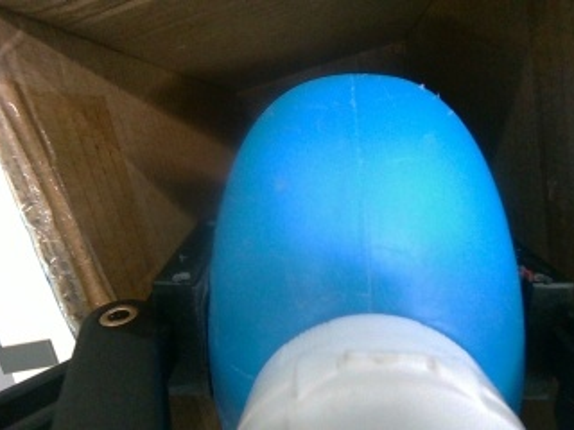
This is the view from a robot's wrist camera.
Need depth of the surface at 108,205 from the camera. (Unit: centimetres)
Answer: 8.9 cm
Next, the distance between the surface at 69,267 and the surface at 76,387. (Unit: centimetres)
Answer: 2.4 cm
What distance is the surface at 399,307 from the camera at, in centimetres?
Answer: 6.8 cm
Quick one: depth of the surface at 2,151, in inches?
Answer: 2.6 in
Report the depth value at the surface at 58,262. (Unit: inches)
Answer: 2.9 in
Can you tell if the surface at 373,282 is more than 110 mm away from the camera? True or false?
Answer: False
